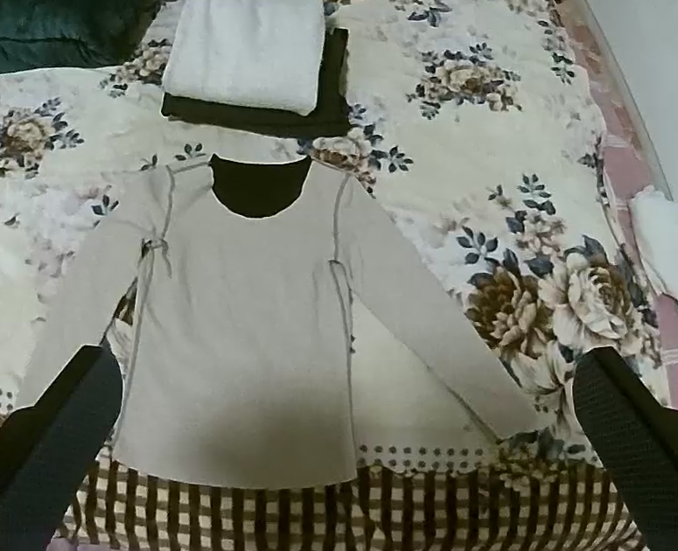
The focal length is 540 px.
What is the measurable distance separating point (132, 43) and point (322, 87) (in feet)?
1.31

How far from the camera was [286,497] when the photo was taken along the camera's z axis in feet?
2.11

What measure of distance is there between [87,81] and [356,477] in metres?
0.83

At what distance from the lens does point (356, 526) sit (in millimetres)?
628

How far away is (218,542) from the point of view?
0.61m

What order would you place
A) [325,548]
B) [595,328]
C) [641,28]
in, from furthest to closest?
1. [641,28]
2. [595,328]
3. [325,548]

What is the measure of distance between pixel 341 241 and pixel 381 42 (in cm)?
43.8

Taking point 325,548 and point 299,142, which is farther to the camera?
point 299,142

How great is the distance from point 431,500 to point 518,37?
2.934 ft

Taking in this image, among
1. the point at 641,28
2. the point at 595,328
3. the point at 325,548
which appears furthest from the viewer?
the point at 641,28

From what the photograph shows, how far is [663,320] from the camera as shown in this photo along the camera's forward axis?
0.78m

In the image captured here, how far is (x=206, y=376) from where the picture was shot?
69.4 centimetres

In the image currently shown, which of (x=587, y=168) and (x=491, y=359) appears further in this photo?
(x=587, y=168)

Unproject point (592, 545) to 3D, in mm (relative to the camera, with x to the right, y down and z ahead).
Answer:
(347, 394, 632)

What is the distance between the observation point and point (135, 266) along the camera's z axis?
0.76 metres

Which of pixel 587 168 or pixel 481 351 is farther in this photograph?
pixel 587 168

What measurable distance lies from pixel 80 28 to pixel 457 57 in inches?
28.54

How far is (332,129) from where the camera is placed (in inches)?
34.37

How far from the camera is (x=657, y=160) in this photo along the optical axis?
0.92 meters

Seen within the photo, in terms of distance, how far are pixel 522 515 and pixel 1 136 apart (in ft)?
3.44

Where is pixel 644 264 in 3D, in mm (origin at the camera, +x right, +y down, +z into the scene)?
(512, -3, 807)

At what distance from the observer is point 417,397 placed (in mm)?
705

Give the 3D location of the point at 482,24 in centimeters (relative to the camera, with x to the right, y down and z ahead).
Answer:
(30.1, -51.5, 100.5)
